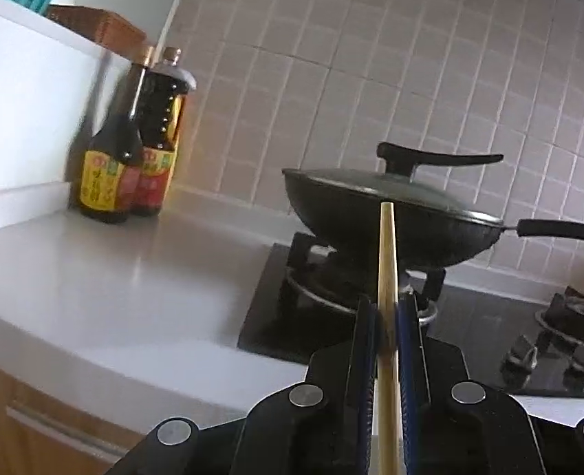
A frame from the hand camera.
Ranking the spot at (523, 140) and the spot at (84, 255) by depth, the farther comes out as the spot at (523, 140).
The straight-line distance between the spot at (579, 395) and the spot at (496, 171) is 23 inches.
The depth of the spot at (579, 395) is 15 inches.
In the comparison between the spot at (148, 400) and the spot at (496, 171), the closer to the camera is the spot at (148, 400).
